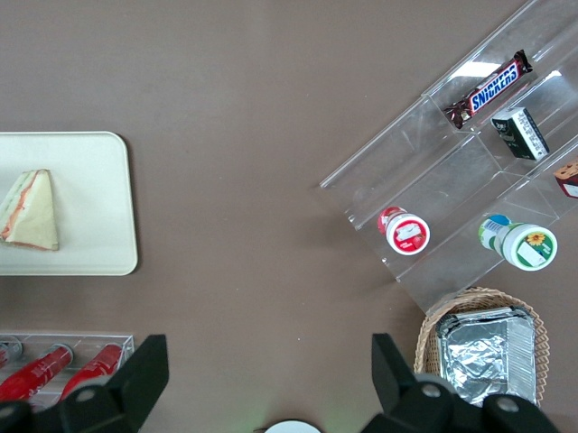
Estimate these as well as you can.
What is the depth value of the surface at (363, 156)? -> approx. 0.587 m
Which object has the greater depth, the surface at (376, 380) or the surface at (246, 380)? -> the surface at (246, 380)
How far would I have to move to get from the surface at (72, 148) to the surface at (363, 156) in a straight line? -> approx. 0.480 m
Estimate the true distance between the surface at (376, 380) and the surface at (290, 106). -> approx. 0.501 m
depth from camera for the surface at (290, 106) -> approx. 0.576 m
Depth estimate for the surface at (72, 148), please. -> approx. 0.598 m
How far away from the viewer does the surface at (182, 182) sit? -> approx. 0.605 m
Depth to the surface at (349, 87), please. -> approx. 0.567 m
